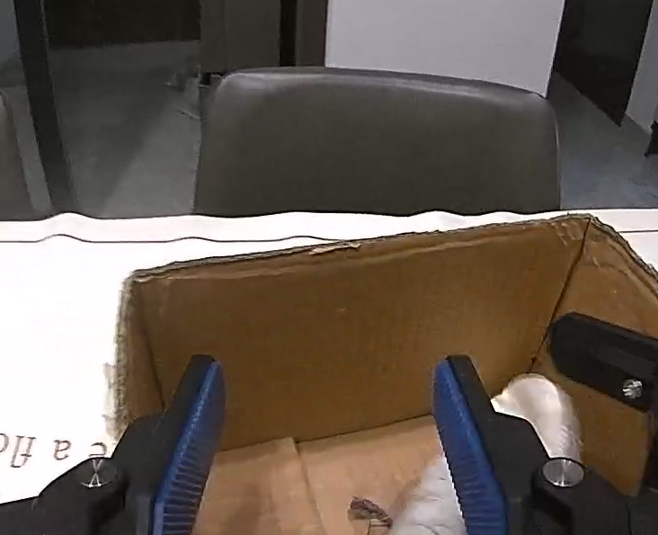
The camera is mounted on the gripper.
Input: Which is farther from the spot the photo was taken from, the cardboard box seen at (354, 328) or the surface at (516, 119)?
Output: The surface at (516, 119) lies farther out.
Input: Which is farther from the spot the photo was taken from, the surface at (274, 452) or the soft toy seen at (426, 526)?
Output: The surface at (274, 452) lies farther out.
Input: Which is farther from the spot the photo was taken from, the surface at (439, 506) or the surface at (99, 225)?
Output: The surface at (99, 225) lies farther out.
Input: Which is farther from the spot the photo was taken from, the surface at (214, 102) or the surface at (544, 469)?
Output: The surface at (214, 102) lies farther out.
Input: Say how far the surface at (466, 203) is from the cardboard box seen at (354, 328). In millimetres, please.
Output: Best guess: 326 millimeters.
Input: I'd like the distance from the camera to the surface at (466, 203). In millimetres, please.
Output: About 549 millimeters.
Input: Estimate how far the surface at (99, 225) lies from the soft toy seen at (426, 526) in the physical scene. In millimetres, please.
Output: approx 408 millimeters
